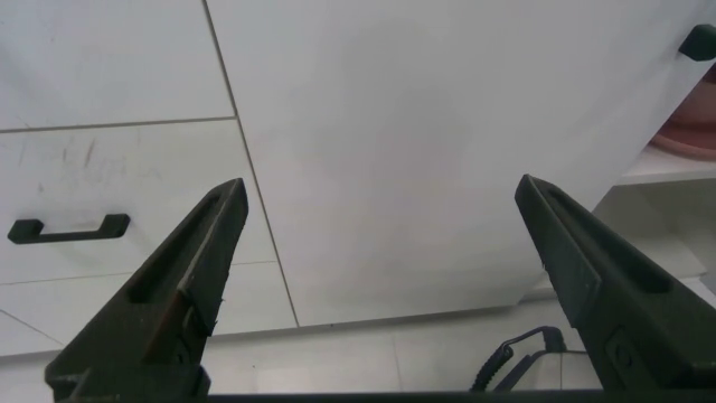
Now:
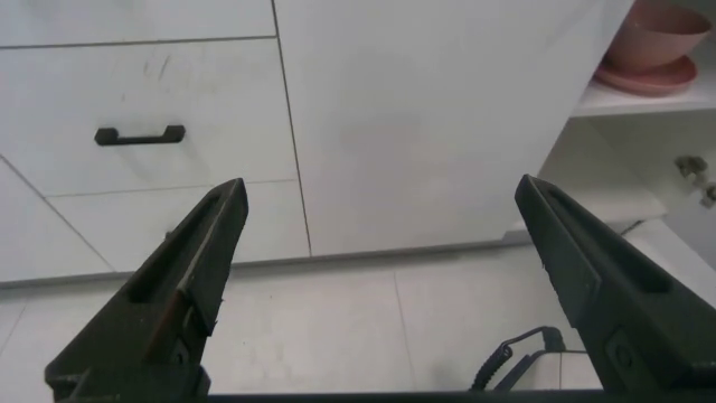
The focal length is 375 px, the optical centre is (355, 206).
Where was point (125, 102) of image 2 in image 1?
[45, 191]
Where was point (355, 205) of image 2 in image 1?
[347, 281]
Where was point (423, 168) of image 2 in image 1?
[429, 244]
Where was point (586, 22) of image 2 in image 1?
[646, 90]
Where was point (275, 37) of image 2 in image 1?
[234, 118]
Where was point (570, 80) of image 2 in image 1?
[615, 151]
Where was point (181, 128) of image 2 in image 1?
[124, 216]
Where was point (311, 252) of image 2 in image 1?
[298, 323]
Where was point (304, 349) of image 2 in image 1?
out of view
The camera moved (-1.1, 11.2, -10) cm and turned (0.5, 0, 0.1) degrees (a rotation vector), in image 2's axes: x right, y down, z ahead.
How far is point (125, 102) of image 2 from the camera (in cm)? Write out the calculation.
Match in image 1: (45, 191)
Lens distortion: small
With the camera's turn undone = (45, 191) rotated by (-0.5, 0, -0.1) degrees = (45, 195)
Disparity in y = 195 − 102 = 93 px
Pixels from centre = 195 − 206 = -11 px
Depth = (focal length × move down − pixels from centre × move ahead) ÷ disparity = (375 × 11.2 − (-11) × (-10)) ÷ 93 = (4200 − 110) ÷ 93 = 4090 ÷ 93 = 44.0 cm
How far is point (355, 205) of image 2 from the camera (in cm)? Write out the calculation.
Match in image 1: (347, 281)
Lens distortion: small
With the camera's turn undone = (347, 281) rotated by (-0.5, 0, -0.1) degrees = (347, 284)
Disparity in y = 284 − 205 = 79 px
Pixels from centre = 284 − 206 = 78 px
Depth = (focal length × move down − pixels from centre × move ahead) ÷ disparity = (375 × 11.2 − 78 × (-10)) ÷ 79 = (4200 − (-780)) ÷ 79 = 4980 ÷ 79 = 63.0 cm
